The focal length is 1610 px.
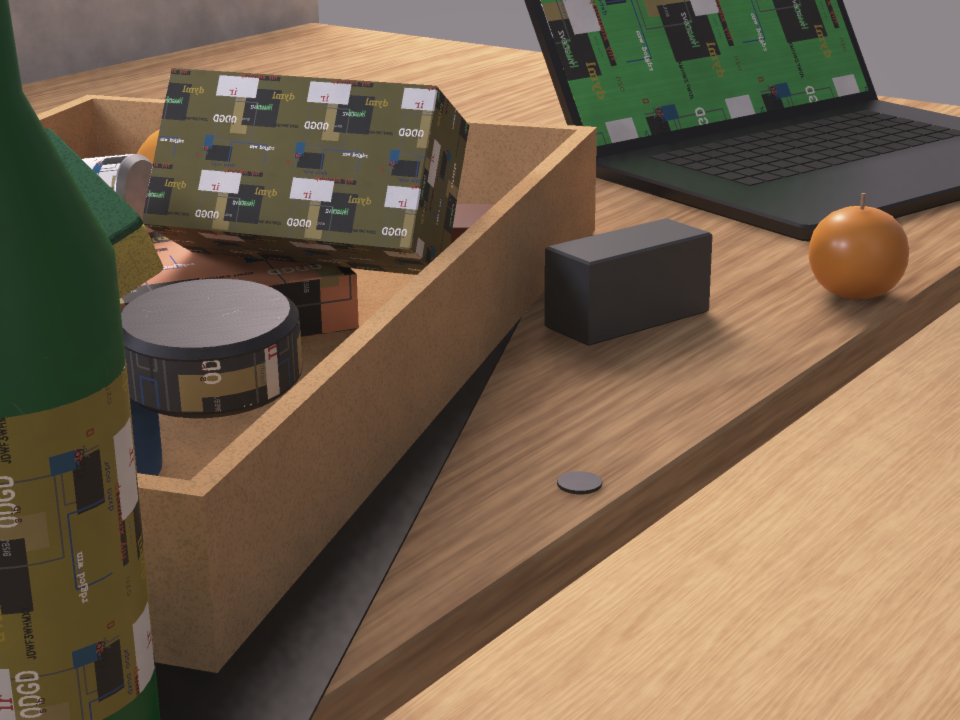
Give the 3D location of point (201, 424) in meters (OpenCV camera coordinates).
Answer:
(-0.143, 0.033, 0.829)

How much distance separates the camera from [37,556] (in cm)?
48.8

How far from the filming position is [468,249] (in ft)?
2.84

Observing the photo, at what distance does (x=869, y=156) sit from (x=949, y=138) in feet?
0.33

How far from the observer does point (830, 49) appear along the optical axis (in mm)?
1471

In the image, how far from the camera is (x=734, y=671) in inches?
90.77

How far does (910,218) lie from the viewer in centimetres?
117.5

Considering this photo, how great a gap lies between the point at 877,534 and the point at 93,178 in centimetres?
208.7

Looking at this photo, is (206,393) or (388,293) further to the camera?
(388,293)

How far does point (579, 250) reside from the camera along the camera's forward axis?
943 millimetres

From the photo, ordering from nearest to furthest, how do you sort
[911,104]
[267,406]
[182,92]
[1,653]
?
[1,653] < [267,406] < [182,92] < [911,104]

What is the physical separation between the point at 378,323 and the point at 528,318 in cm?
24.1

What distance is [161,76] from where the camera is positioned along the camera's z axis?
66.00 inches

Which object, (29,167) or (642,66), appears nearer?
(29,167)

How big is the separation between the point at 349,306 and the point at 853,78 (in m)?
0.71

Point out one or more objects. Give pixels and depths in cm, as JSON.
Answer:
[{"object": "box", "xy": [307, 169], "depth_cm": 90.0}, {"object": "coin", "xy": [579, 482], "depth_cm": 76.8}]

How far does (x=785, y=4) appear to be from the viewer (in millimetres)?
1454

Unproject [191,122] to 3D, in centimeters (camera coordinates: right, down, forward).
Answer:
(-16.5, -13.6, 92.5)
